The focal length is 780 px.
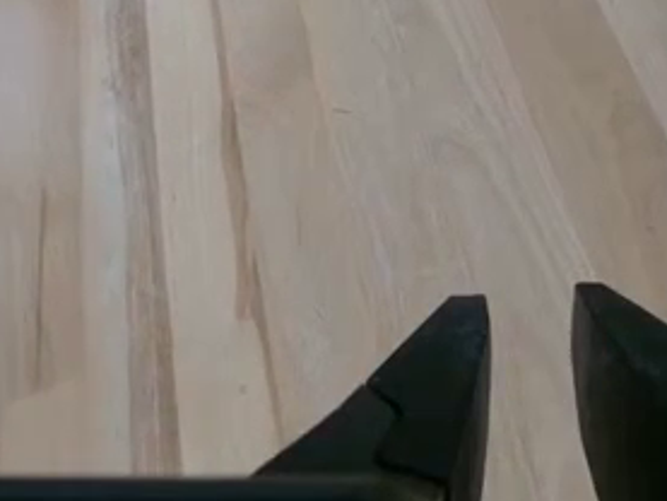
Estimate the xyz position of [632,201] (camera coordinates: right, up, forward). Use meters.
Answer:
(0.120, 0.019, 0.297)

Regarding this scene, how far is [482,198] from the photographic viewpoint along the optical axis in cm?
32.8

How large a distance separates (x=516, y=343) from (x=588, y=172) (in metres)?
0.078

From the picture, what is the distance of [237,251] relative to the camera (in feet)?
1.233

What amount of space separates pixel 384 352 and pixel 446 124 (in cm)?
10.8

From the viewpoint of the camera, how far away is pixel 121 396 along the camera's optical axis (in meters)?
0.373

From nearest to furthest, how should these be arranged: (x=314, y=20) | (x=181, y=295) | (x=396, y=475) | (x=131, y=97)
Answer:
1. (x=396, y=475)
2. (x=181, y=295)
3. (x=314, y=20)
4. (x=131, y=97)

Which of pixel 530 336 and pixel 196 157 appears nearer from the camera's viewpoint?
pixel 530 336

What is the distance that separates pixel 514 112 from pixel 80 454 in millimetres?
245

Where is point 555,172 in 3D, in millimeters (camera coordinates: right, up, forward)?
(94, 33, 317)

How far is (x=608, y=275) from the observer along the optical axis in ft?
0.953

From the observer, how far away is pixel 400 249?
33.7 centimetres

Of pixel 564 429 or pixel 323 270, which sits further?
pixel 323 270

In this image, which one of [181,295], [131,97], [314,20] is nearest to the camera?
[181,295]

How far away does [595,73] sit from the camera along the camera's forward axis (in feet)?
1.069

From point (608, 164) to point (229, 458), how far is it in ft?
0.649

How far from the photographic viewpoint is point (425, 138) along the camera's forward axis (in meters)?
0.353

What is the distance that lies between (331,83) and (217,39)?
0.087 m

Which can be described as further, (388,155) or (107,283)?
(107,283)

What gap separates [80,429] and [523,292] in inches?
8.28

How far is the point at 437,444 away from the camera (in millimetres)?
63

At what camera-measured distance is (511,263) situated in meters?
0.311

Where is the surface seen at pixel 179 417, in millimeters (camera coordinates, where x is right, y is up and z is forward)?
(-64, -71, 355)
